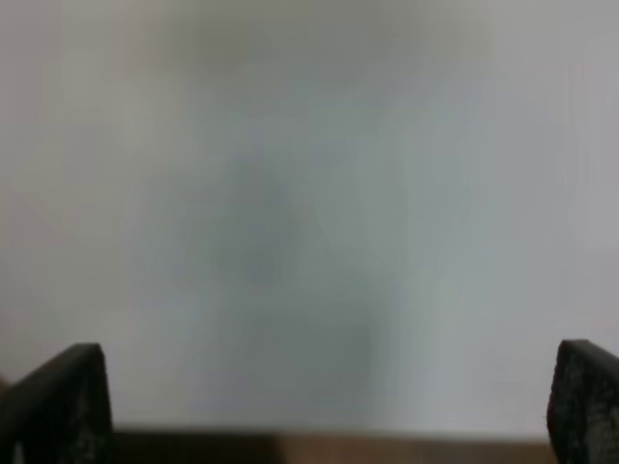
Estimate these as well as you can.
the depth at the point at [145, 409]?
1: 0.306 meters 2: 0.153 meters
1
What depth would a depth sensor at the camera report for the point at [467, 80]?
1: 0.037 meters 2: 0.078 meters 3: 0.163 meters 4: 0.339 meters
4
In this picture, how far from the camera is the point at [422, 262]?
1: 0.322 meters 2: 0.229 meters 3: 0.638 meters 4: 0.453 meters
1
Roughly how far is the point at [145, 409] from the point at [492, 204] in the actual scene?
1: 0.215 meters 2: 0.111 meters
1
Depth of the point at [473, 430] from the viewer?
1: 0.547 meters 2: 0.307 meters
2
Estimate the camera's range to the point at [492, 204].
1: 0.328 meters 2: 0.169 meters 3: 0.088 meters
1
Kindly provide the distance between the point at [150, 135] and the point at [473, 430].
1: 0.038 meters 2: 0.070 meters 3: 0.128 meters 4: 0.235 meters
4
Determine the distance from the point at [422, 262] to the point at [299, 309].
1: 0.103 meters 2: 0.050 meters 3: 0.072 meters 4: 0.148 meters
3
